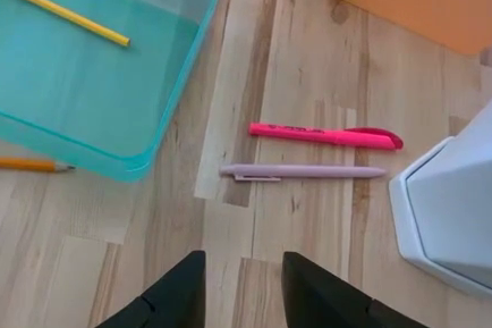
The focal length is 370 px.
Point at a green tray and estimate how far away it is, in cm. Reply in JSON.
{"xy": [45, 90], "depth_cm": 29.5}
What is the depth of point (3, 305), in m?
0.25
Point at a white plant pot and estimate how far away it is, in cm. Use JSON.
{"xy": [486, 215], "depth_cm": 21.5}
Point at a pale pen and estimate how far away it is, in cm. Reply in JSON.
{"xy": [302, 173], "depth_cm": 30.6}
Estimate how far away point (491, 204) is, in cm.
20.9
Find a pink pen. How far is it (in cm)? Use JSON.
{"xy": [327, 135], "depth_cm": 31.4}
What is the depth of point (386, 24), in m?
0.37
